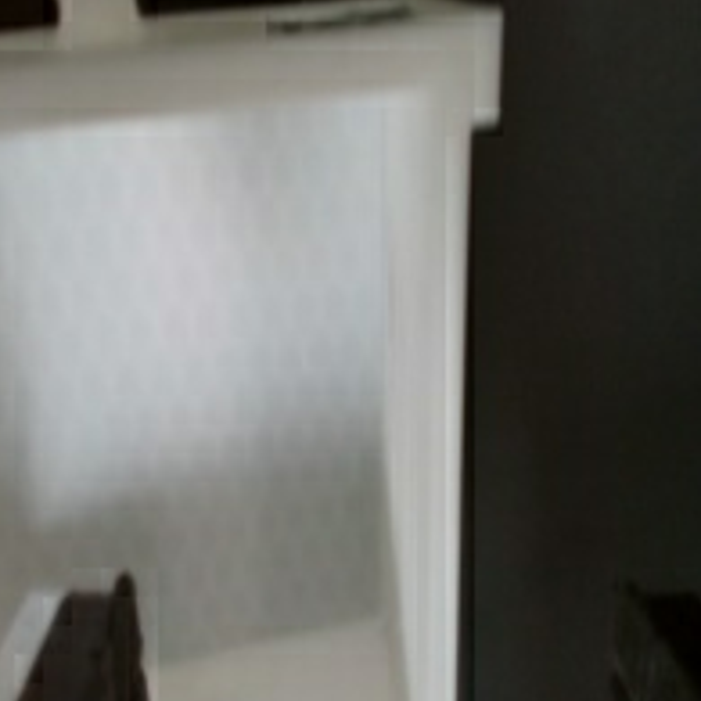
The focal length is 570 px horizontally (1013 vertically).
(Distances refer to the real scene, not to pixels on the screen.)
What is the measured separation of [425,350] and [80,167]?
70mm

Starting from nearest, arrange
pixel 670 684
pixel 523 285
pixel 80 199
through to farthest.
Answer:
1. pixel 670 684
2. pixel 80 199
3. pixel 523 285

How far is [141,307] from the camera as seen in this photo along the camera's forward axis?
11.6cm

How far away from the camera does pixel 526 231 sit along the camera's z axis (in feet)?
0.420

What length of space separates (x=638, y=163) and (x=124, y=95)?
0.360 feet

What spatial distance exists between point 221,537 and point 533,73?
8.9 centimetres

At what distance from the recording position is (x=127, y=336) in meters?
0.117

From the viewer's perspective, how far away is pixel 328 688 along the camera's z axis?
13.1 cm

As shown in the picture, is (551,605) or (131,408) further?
(551,605)

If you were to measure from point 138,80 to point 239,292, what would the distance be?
51 millimetres

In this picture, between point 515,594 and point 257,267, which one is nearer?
point 257,267

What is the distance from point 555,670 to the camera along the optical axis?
155 mm

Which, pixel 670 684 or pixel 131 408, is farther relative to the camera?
pixel 131 408

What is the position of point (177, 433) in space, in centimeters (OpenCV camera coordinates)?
(-3.8, 1.0, 12.3)

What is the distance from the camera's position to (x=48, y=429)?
0.118m

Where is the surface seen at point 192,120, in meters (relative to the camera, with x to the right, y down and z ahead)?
(-0.031, -0.025, 0.110)

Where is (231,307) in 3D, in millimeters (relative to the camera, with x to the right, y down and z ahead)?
(-25, -5, 119)

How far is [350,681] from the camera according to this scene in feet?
0.432

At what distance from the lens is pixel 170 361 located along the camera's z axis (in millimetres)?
119

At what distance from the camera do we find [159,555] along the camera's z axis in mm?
128

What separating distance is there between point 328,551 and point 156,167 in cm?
6.2

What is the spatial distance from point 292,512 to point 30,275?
0.061 meters

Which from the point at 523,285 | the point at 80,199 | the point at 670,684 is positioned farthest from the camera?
the point at 523,285
